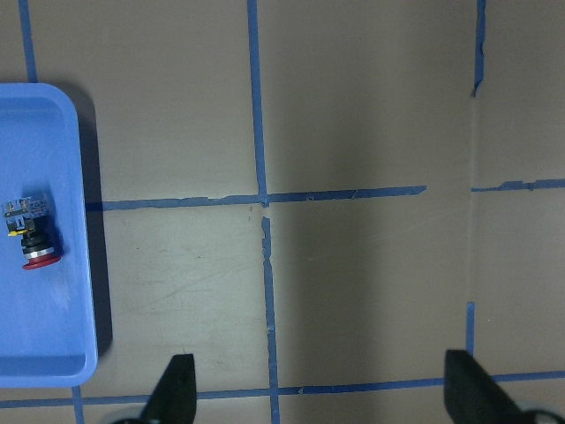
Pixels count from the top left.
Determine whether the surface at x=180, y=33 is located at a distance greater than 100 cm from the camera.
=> no
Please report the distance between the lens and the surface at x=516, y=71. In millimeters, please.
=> 449 mm
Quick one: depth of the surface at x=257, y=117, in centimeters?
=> 45.0 cm
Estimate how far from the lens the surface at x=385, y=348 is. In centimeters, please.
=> 49.7 cm
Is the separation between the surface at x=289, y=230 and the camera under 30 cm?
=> no
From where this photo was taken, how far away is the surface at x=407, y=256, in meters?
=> 0.479 m
